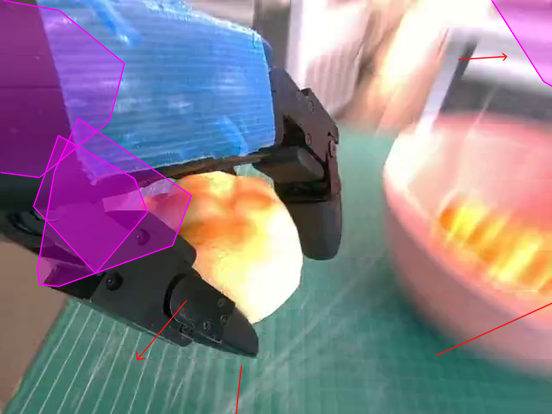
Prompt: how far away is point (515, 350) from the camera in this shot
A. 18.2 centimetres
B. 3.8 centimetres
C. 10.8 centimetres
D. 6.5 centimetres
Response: A

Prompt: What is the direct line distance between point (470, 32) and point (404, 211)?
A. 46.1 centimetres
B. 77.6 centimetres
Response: B

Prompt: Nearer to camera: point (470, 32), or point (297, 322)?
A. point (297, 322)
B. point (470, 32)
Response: A

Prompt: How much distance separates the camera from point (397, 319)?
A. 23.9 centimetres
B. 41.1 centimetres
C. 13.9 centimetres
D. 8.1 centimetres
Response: A

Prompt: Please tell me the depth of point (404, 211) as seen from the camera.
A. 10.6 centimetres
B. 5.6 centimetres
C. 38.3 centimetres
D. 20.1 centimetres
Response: D

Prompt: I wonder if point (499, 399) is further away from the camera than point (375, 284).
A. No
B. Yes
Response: A

